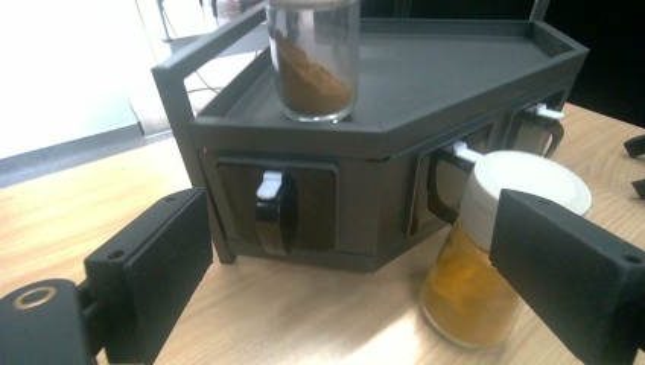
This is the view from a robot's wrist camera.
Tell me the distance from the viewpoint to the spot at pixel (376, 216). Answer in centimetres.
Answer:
20.1
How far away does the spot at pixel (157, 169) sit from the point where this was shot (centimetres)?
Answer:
37.8
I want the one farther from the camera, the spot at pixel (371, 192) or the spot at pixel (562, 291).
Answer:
spot at pixel (371, 192)
